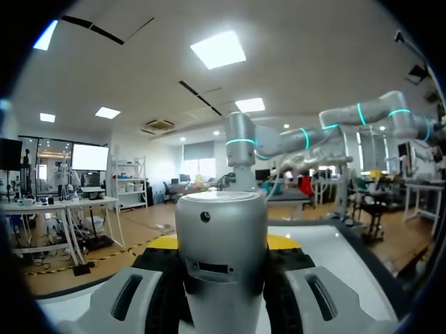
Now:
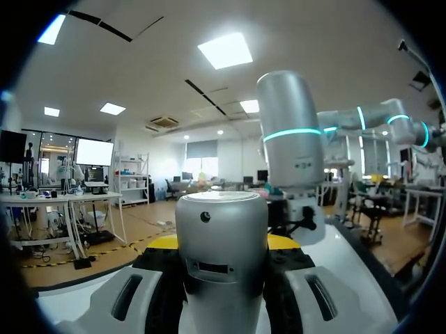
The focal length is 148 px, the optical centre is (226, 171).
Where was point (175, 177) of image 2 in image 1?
[173, 180]
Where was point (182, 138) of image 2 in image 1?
[179, 140]
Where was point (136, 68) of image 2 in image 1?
[130, 71]
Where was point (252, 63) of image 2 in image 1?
[246, 62]
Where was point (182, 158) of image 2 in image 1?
[179, 161]
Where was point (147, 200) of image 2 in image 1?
[145, 203]
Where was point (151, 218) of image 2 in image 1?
[150, 222]
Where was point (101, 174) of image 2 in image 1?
[97, 179]
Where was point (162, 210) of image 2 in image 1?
[161, 213]
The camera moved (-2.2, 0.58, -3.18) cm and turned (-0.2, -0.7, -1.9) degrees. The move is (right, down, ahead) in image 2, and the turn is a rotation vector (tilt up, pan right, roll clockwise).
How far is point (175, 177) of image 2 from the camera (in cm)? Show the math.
Same point in image 1: (173, 180)
Lens distortion: small
Without the rotation = (173, 180) rotated by (0.2, 0.7, 1.9) degrees = (175, 178)
Disparity in y = 178 - 177 = 1 px, too small to triangulate
Depth ~ 547.7 cm
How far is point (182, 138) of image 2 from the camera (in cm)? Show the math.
Same point in image 1: (179, 140)
Lens distortion: small
Without the rotation = (179, 140) rotated by (0.2, 0.7, 1.9) degrees = (182, 138)
Disparity in x = 182 - 182 = 0 px, too small to triangulate
Depth ~ 528.4 cm
